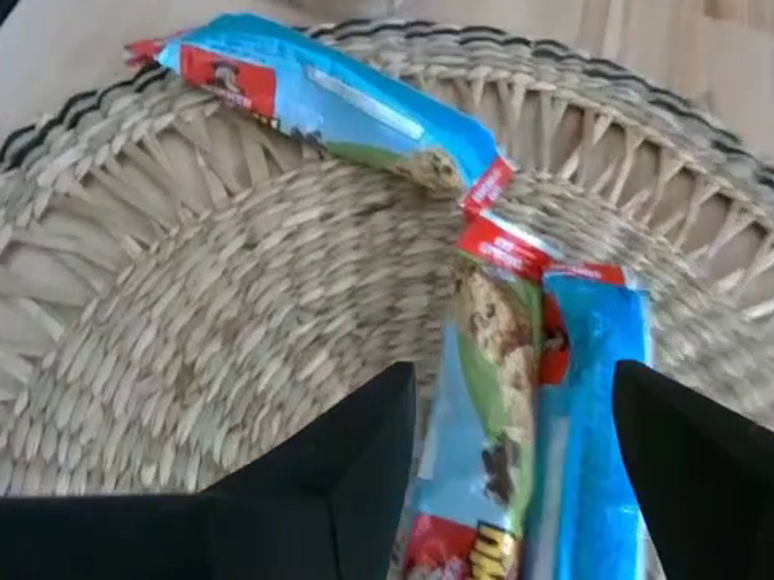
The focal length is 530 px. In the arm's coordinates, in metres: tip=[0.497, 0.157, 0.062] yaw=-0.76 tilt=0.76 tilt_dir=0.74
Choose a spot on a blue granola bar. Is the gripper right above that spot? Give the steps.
Blue granola bar: at (507, 421)
Going straight down, the gripper lands at: (490, 412)
Gap right in the image ~ 0.003 m
Gap up in the image ~ -0.002 m
Image right, in the arm's axes = (cos(yaw), sin(yaw)) = (cos(-0.76), sin(-0.76)) = (0.725, -0.689)
Image up, in the arm's axes = (-sin(yaw), cos(yaw)) = (0.689, 0.725)
Move = gap right * image right + gap up * image up = 0.003 * (0.725, -0.689) + (-0.002) * (0.689, 0.725) = (0.001, -0.004) m
New position = tip + move = (0.497, 0.157) + (0.001, -0.004) = (0.498, 0.153) m
Length of the move = sqrt(0.001**2 + (-0.004)**2) = 0.004 m
Lined up (within 0.02 m)? 0.004 < 0.02, so yes
